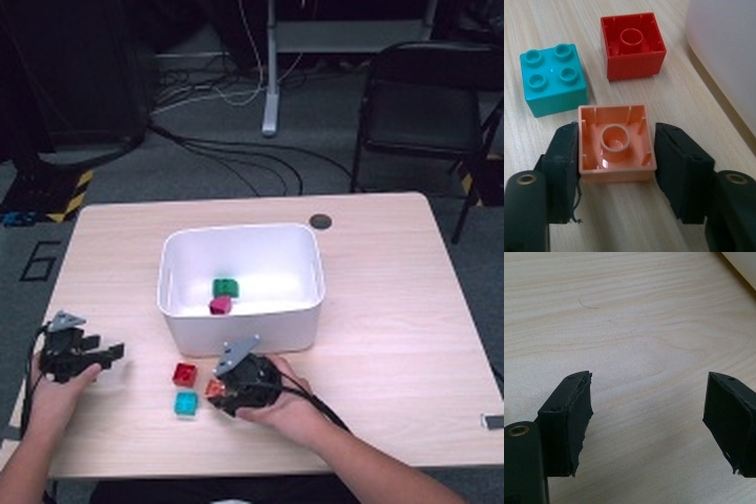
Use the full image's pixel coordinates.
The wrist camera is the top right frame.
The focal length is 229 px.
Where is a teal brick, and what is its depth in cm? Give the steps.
Position in the image: (553, 79)
Endpoints: (546, 48), (560, 111)
Size in pixels = √((560 - 546)² + (111 - 48)²) = 65 px
True size ≈ 3.6 cm
Depth = focal length · true size / size in pixels = 229 · 3.6 / 65 = 12.7 cm
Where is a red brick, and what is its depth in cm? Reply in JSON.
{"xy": [632, 44], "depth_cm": 12.4}
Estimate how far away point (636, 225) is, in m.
0.104
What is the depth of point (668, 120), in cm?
12.7
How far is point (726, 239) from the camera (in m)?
0.063
